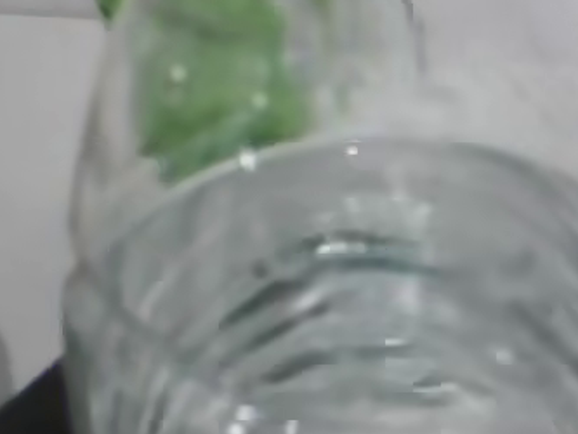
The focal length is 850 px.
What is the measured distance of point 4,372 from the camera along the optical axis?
0.207 meters

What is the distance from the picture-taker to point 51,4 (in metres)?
0.358

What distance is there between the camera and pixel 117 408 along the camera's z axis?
0.316 feet

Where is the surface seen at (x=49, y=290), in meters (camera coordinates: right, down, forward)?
(-0.060, 0.019, 0.227)

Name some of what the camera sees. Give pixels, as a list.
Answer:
- cestbon [349, 332]

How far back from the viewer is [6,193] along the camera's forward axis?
0.859 feet

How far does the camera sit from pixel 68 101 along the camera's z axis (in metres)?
0.297

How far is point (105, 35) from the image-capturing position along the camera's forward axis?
12.90 inches

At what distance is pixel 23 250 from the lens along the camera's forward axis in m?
0.240

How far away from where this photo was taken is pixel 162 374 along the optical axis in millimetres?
111
